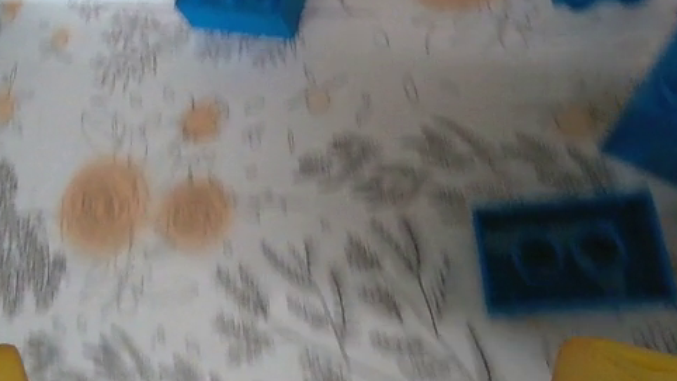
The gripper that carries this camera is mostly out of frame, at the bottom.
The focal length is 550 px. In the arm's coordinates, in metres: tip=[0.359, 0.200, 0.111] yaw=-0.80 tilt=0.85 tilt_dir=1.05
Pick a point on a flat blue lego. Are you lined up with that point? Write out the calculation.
Flat blue lego: pixel (572, 249)
Where the gripper would land if lowered straight down: (373, 370)
Offset right in the image ≈ 0.062 m
Offset up in the image ≈ 0.031 m
Image right, in the arm's axes = (cos(yaw), sin(yaw)) = (cos(-0.80), sin(-0.80)) = (0.697, -0.717)
Image up, in the arm's axes = (-sin(yaw), cos(yaw)) = (0.717, 0.697)
Move = offset right × image right + offset up × image up = 0.062 × (0.697, -0.717) + 0.031 × (0.717, 0.697) = (0.065, -0.023) m
Target = tip + move = (0.359, 0.200) + (0.065, -0.023) = (0.424, 0.177) m
Distance to move = √(0.065² + (-0.023)²) = 0.069 m
Lined up (within 0.02 m)? 0.069 ≥ 0.02, so no
